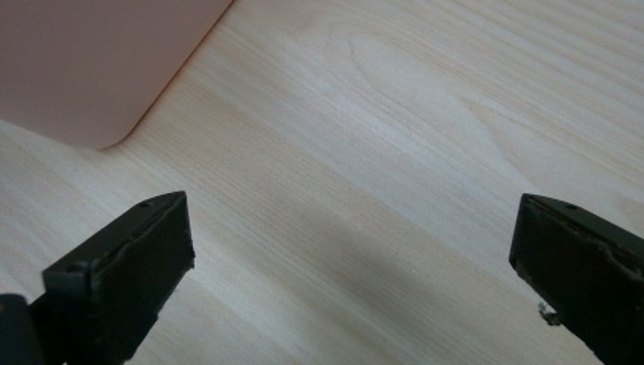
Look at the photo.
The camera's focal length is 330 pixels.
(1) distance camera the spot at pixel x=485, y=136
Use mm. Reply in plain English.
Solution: From the viewpoint of this photo, the spot at pixel x=485, y=136 is 165 mm away.
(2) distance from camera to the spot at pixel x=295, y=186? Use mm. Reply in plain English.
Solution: The spot at pixel x=295, y=186 lies at roughly 163 mm from the camera.
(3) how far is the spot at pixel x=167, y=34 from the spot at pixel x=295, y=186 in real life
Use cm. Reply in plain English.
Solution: Taking depth into account, the spot at pixel x=295, y=186 and the spot at pixel x=167, y=34 are 10 cm apart.
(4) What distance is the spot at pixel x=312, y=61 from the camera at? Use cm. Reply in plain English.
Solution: Relative to the camera, the spot at pixel x=312, y=61 sits at a depth of 18 cm.
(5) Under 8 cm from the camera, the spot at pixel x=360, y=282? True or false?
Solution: false
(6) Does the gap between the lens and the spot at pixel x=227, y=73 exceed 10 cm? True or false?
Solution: true
